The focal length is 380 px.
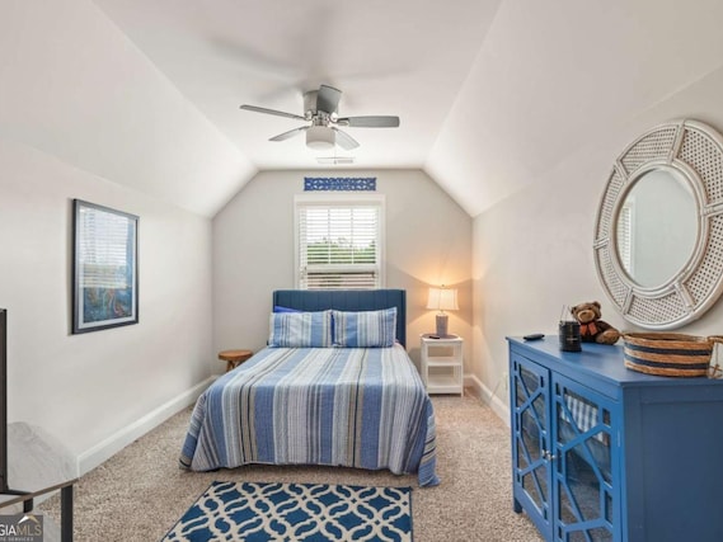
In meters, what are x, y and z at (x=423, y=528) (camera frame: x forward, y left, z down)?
(2.03, -0.33, 1.37)

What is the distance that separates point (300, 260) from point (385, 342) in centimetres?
156

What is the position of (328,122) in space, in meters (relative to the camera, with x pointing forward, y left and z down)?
(2.85, 0.24, -1.10)

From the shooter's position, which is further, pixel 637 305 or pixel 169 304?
pixel 169 304

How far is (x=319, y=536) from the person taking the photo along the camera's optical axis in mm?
1993

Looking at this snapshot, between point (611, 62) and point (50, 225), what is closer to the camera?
point (611, 62)

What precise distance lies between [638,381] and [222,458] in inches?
97.4

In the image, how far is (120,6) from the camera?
6.32ft

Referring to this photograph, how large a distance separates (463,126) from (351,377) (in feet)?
7.30

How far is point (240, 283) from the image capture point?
15.8 feet

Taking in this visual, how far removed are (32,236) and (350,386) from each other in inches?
84.8

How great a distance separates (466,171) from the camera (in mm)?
3811

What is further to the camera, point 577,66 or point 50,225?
point 50,225

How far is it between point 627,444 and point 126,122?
10.6ft

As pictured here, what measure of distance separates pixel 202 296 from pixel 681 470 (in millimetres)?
4423

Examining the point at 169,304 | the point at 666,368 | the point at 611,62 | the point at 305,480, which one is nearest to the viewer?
the point at 666,368

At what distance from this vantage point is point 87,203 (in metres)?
2.71

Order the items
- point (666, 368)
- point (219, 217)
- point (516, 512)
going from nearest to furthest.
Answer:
point (666, 368) → point (516, 512) → point (219, 217)

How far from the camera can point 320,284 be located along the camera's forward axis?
4.81 m

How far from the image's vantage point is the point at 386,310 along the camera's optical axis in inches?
168

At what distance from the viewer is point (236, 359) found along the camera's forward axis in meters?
4.28

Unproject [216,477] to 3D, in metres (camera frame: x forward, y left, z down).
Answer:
(2.57, 0.96, 1.38)

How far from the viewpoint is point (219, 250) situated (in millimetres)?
4832
